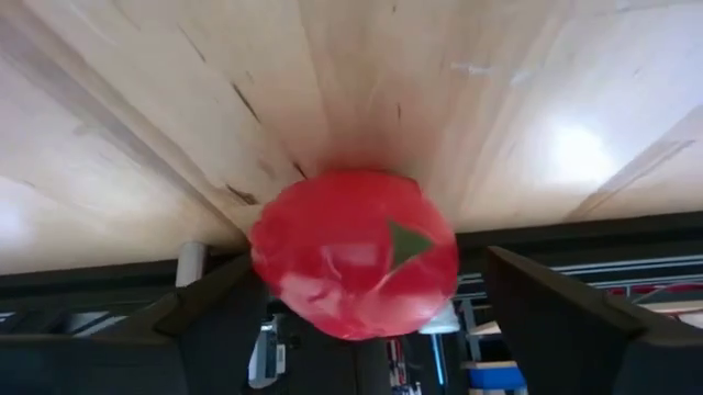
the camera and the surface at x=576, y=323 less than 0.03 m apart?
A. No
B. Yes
A
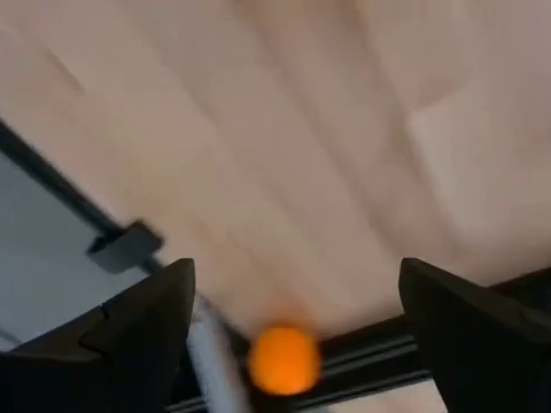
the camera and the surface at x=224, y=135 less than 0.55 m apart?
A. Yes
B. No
A
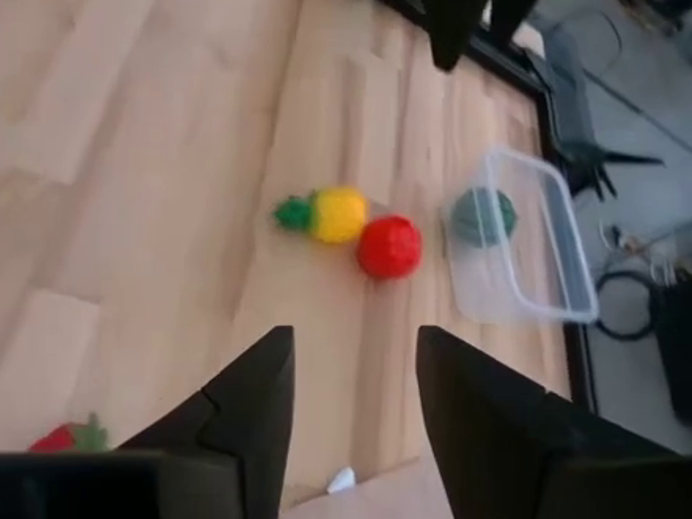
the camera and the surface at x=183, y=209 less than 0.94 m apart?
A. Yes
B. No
A
